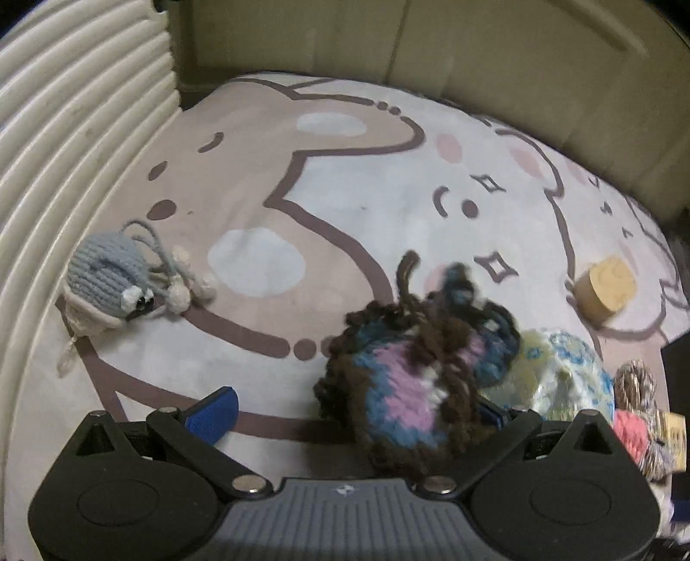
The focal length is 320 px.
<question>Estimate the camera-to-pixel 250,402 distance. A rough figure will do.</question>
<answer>0.15 metres</answer>
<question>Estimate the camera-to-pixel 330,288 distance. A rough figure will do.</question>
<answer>0.19 metres</answer>
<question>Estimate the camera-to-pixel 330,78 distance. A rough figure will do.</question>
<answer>0.33 metres</answer>
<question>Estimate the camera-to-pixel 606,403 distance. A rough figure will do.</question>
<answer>0.11 metres</answer>
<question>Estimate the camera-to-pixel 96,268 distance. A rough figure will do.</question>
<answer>0.13 metres</answer>
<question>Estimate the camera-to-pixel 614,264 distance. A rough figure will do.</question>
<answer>0.22 metres</answer>
